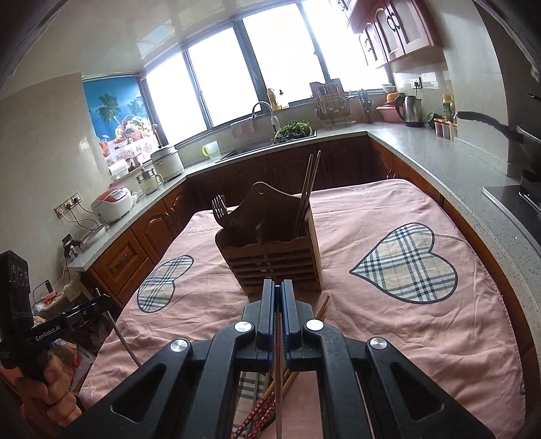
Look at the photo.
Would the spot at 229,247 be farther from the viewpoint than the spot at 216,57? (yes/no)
no
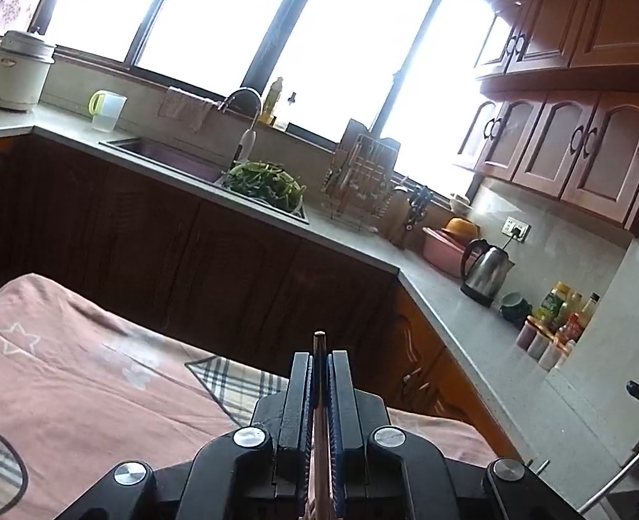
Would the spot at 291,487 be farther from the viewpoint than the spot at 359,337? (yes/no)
no
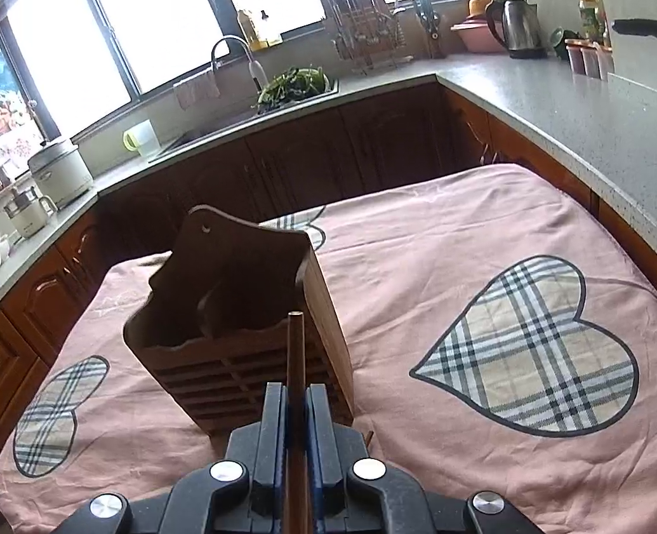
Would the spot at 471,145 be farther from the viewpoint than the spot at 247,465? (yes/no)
yes
